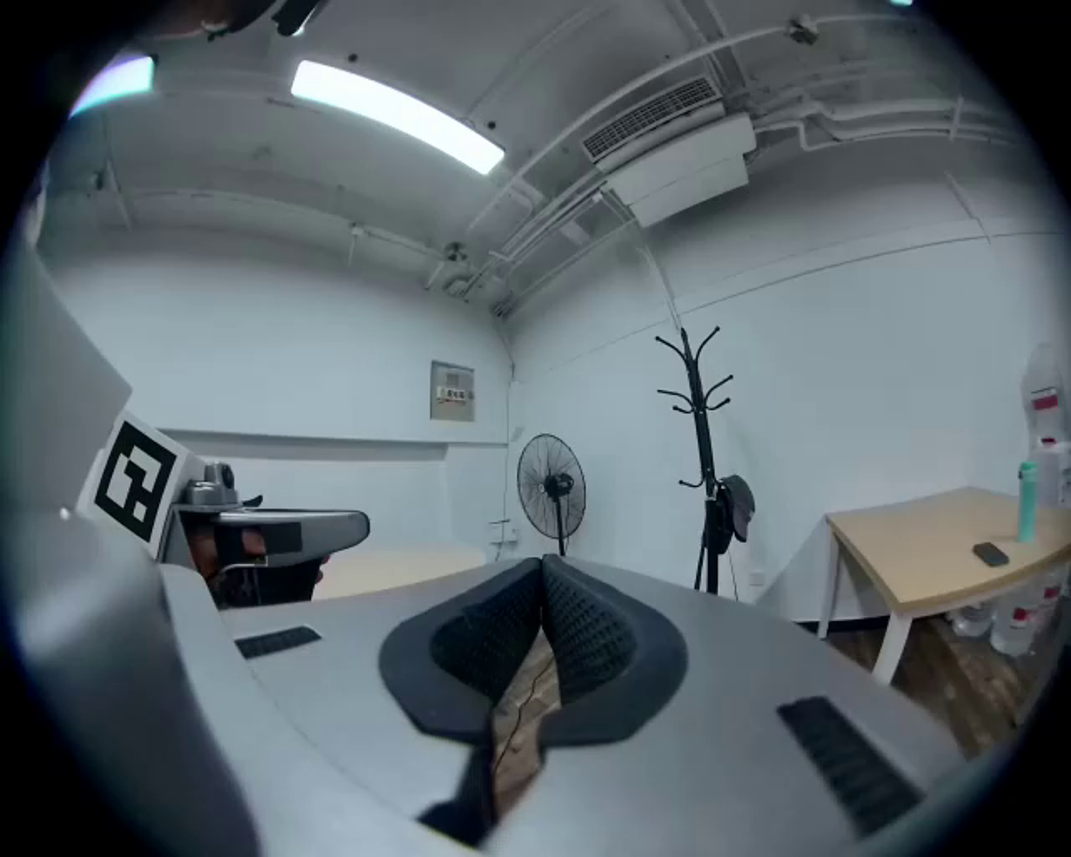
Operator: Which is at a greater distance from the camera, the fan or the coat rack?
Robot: fan
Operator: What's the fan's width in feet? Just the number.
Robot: 1.7
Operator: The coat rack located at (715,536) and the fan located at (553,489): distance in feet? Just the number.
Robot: 3.9
